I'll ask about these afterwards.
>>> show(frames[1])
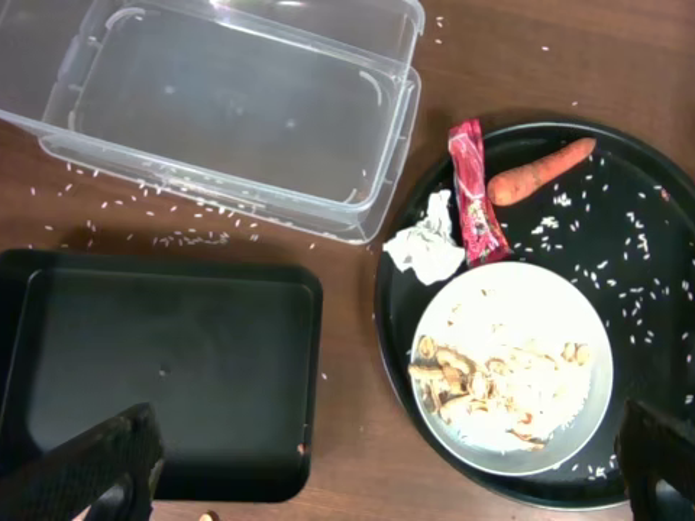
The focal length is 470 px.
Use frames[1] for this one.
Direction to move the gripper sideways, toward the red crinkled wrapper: right.
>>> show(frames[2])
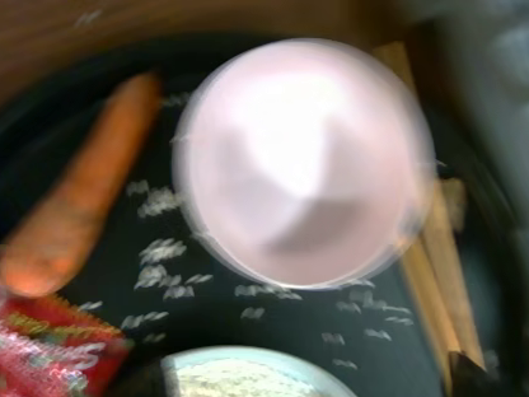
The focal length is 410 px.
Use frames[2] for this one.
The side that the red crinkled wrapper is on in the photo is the left.
